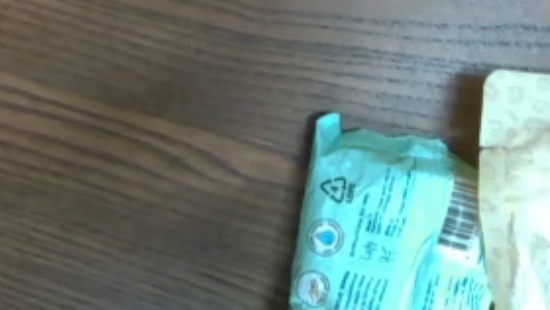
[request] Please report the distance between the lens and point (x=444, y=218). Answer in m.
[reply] around 0.229 m
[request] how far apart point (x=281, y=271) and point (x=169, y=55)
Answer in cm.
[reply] around 9.6 cm
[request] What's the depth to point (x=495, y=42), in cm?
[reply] around 24.3 cm
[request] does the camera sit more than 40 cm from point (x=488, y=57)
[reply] no
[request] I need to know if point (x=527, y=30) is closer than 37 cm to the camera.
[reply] yes
